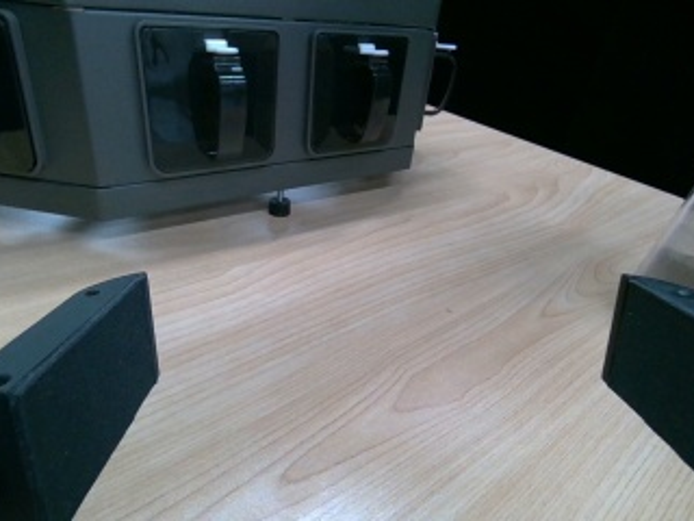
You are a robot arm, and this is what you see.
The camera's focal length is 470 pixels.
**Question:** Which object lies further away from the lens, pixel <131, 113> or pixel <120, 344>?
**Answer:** pixel <131, 113>

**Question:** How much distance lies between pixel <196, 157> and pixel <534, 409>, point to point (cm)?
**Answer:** 23.5 cm

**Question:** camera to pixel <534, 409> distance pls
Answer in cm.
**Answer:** 21.5 cm

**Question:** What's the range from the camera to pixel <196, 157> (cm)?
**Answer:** 29.1 cm

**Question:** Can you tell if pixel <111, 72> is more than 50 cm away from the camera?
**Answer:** no

